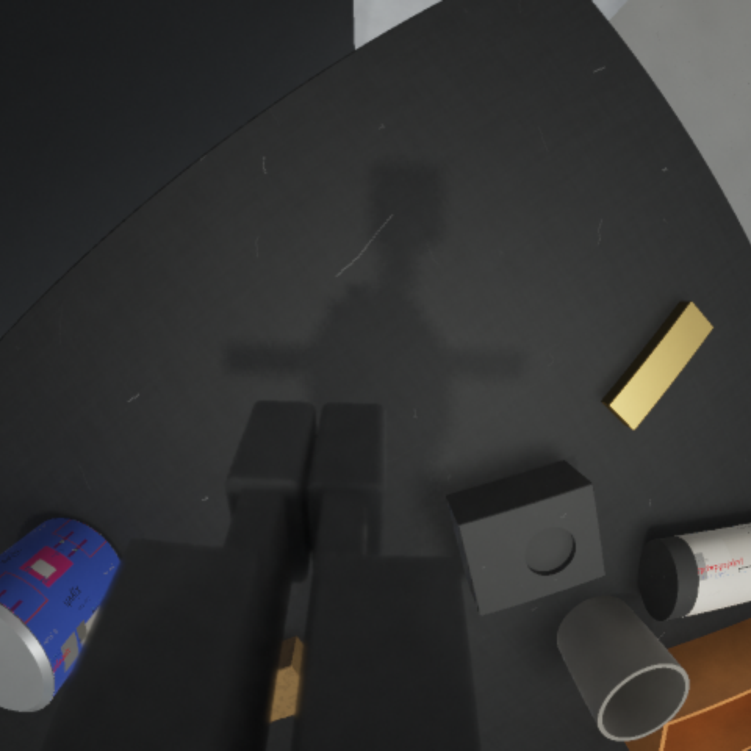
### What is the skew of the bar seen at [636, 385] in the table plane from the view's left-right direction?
49 deg

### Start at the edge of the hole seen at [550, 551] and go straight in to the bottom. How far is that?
0.5 cm

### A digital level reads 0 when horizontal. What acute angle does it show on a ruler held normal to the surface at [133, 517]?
90 deg

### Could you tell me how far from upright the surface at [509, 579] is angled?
90 deg

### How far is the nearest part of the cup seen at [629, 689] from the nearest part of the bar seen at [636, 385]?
11.4 cm

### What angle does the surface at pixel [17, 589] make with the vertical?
0 deg

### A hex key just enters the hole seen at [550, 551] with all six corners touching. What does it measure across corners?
2.8 cm

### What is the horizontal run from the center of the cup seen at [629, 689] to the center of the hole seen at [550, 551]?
10.2 cm

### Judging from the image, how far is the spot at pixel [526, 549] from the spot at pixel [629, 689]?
13.4 cm

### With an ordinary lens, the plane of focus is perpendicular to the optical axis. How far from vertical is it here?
82 deg

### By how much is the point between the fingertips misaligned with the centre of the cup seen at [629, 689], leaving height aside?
24.5 cm

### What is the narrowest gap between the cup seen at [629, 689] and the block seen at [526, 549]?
4.2 cm

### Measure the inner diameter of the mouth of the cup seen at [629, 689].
5.2 cm

